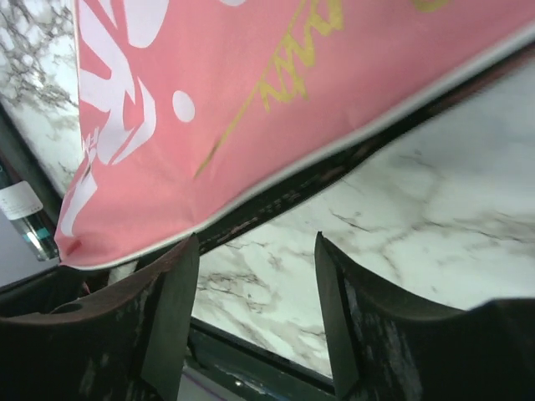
left/right shift for the pink bag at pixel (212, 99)	left: 1.0 inches
the pink bag forward offset from the gripper tips along the gripper's pointing direction	3.0 inches
